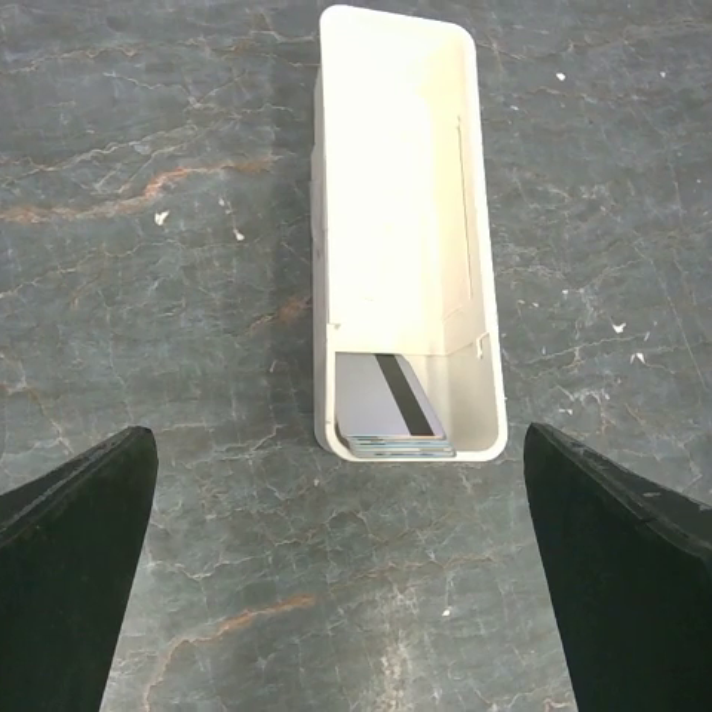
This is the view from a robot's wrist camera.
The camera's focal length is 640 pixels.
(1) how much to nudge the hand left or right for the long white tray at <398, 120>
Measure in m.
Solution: right 0.041 m
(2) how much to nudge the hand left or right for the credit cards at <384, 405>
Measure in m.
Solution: right 0.024 m
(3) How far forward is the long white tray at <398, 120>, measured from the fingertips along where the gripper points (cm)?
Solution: approximately 32.6 cm
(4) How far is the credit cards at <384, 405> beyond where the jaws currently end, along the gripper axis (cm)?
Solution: approximately 11.9 cm
